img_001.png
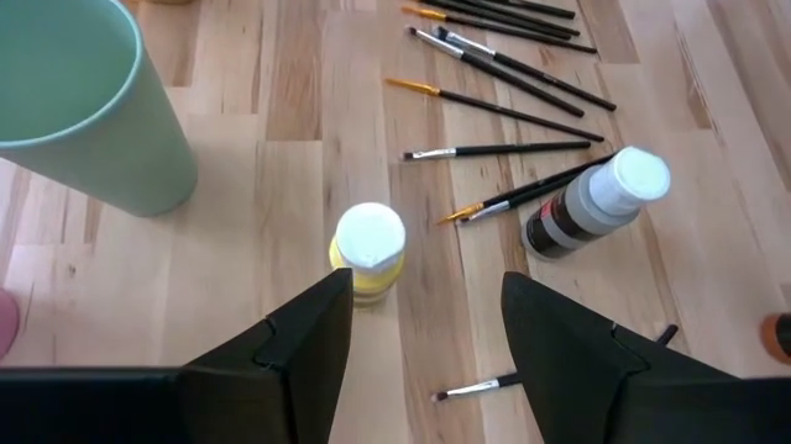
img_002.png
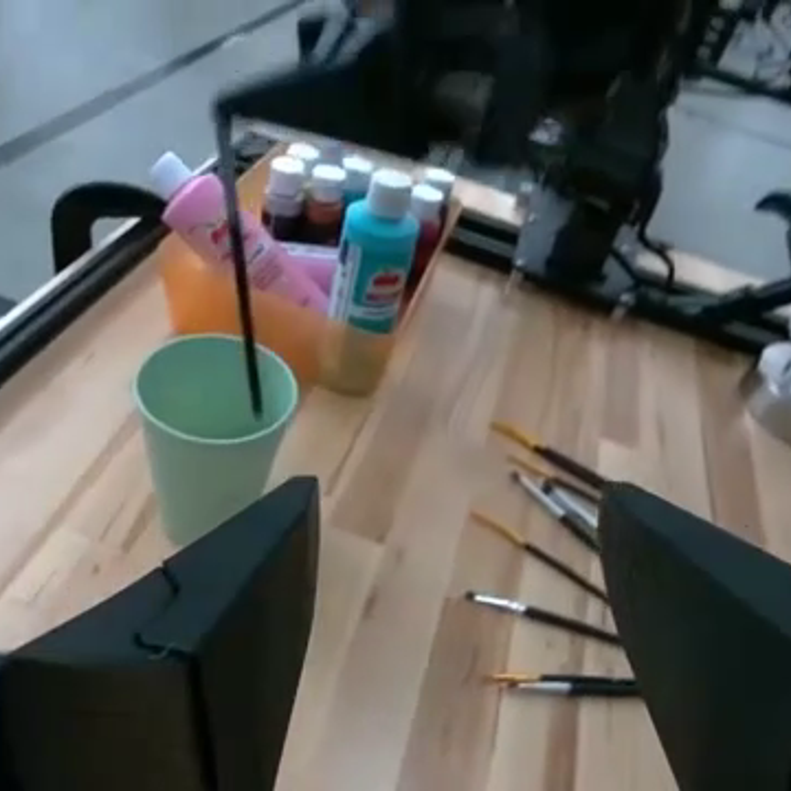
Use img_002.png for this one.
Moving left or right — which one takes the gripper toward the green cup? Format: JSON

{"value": "left"}

